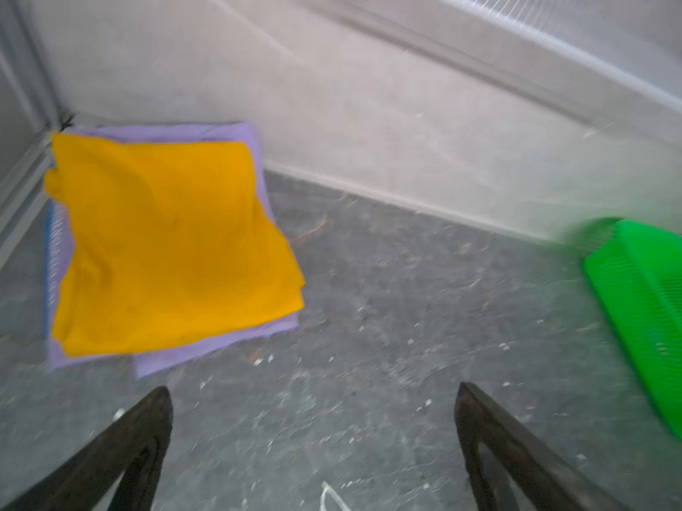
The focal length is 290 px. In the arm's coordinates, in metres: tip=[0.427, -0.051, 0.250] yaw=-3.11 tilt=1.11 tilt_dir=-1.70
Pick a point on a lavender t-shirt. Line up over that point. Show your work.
Lavender t-shirt: at (197, 348)
Spot straight below the gripper: (242, 444)
Offset right in the image ~ -0.059 m
Offset up in the image ~ 0.078 m
Image right, in the arm's axes = (cos(yaw), sin(yaw)) = (cos(-3.11), sin(-3.11)) = (-1.000, -0.032)
Image up, in the arm's axes = (-sin(yaw), cos(yaw)) = (0.032, -1.000)
Move = offset right * image right + offset up * image up = -0.059 * (-1.000, -0.032) + 0.078 * (0.032, -1.000) = (0.061, -0.076) m
Goal = tip + move = (0.427, -0.051) + (0.061, -0.076) = (0.488, -0.127) m
Length of the move = sqrt(0.061**2 + (-0.076)**2) = 0.097 m
Lined up to begin with (within 0.02 m)? 0.097 >= 0.02, so no
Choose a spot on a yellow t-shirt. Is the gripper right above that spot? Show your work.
Yellow t-shirt: at (172, 239)
Spot straight below the gripper: (242, 444)
Offset right in the image ~ -0.099 m
Offset up in the image ~ 0.158 m
Image right, in the arm's axes = (cos(yaw), sin(yaw)) = (cos(-3.11), sin(-3.11)) = (-1.000, -0.032)
Image up, in the arm's axes = (-sin(yaw), cos(yaw)) = (0.032, -1.000)
Move = offset right * image right + offset up * image up = -0.099 * (-1.000, -0.032) + 0.158 * (0.032, -1.000) = (0.104, -0.155) m
Goal = tip + move = (0.427, -0.051) + (0.104, -0.155) = (0.531, -0.206) m
Length of the move = sqrt(0.104**2 + (-0.155)**2) = 0.187 m
Lined up (within 0.02 m)? 0.187 >= 0.02, so no
